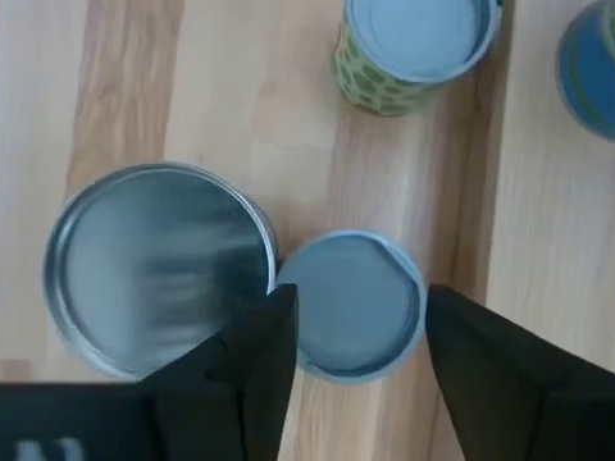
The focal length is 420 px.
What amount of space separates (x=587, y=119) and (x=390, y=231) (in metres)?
0.108

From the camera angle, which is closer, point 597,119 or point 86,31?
point 597,119

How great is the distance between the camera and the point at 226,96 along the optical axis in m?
0.230

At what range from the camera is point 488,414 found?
0.072m

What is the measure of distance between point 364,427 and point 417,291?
10.4 centimetres

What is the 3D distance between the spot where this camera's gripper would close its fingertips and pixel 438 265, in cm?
14.0

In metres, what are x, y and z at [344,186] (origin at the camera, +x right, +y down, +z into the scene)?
(0.021, -0.025, 0.233)

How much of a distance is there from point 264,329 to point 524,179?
0.523 ft

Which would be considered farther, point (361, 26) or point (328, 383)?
point (328, 383)

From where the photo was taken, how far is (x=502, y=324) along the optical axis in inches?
3.11

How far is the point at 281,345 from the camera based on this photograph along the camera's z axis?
3.23 inches

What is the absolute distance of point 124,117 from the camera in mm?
225

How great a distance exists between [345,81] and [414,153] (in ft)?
0.191

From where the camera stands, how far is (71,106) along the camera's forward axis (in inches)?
8.77

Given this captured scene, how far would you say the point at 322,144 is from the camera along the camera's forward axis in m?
0.233

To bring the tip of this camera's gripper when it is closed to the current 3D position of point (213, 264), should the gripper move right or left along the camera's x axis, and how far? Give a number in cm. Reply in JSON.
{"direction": "left", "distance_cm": 5.3}

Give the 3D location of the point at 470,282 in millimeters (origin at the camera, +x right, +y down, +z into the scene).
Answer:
(81, 26, 202)

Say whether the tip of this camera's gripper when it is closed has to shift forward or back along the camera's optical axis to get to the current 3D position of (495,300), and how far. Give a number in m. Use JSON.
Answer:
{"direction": "forward", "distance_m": 0.076}

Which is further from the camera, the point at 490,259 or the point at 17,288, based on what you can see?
the point at 17,288

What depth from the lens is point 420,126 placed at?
238 mm

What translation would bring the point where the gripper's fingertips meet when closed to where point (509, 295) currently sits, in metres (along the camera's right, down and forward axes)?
(0.077, 0.011, 0.076)

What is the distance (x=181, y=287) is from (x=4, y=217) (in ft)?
0.400

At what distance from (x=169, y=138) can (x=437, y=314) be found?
18.2cm

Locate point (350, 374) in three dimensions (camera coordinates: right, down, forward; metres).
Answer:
(0.017, 0.058, 0.164)

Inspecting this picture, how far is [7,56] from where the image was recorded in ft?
0.725
